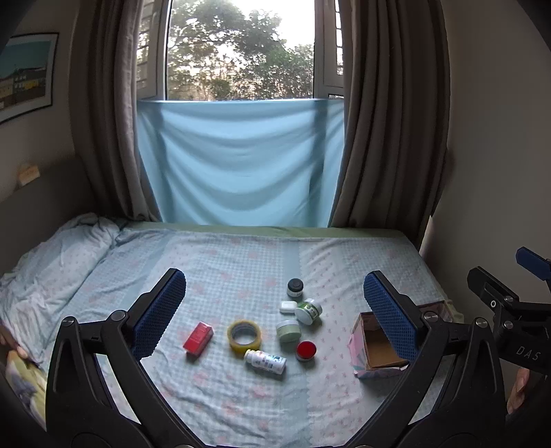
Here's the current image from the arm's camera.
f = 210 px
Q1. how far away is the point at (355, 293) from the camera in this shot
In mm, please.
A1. 759 mm

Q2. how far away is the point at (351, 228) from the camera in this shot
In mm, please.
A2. 1152 mm

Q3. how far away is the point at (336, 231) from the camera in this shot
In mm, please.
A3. 1128 mm

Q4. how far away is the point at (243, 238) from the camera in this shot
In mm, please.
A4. 1081 mm

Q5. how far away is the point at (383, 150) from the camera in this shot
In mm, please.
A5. 925 mm

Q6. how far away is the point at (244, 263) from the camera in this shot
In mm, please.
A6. 931 mm

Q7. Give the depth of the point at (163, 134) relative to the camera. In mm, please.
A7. 1102 mm

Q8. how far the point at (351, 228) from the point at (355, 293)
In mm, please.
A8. 474 mm

